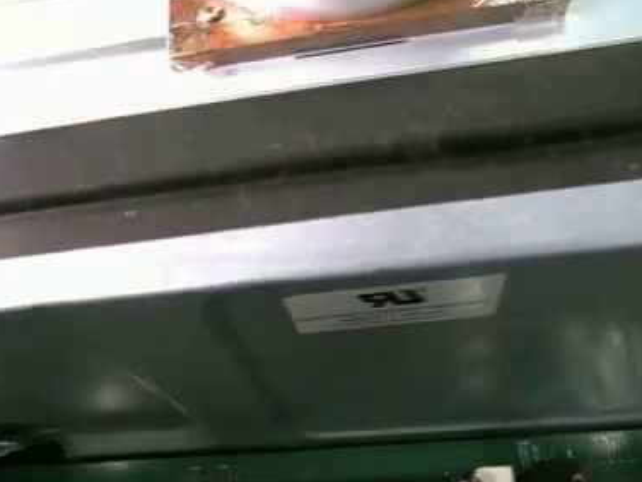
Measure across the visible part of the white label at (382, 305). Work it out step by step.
Physical size ≈ 2.9 cm
Edges: (290, 315), (499, 294)
Apparent size = √((499 − 290)² + (315 − 294)²) = 210 px
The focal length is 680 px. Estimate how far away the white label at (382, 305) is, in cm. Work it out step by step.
Distance = focal length × physical size ÷ apparent size = 680 × 2.9 ÷ 210 = 9.4 cm
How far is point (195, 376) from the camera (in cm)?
13.0
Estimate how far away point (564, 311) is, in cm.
10.0
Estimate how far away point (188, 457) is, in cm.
19.3
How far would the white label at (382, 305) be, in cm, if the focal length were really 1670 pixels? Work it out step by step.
Distance = focal length × physical size ÷ apparent size = 1670 × 2.9 ÷ 210 = 23.1 cm
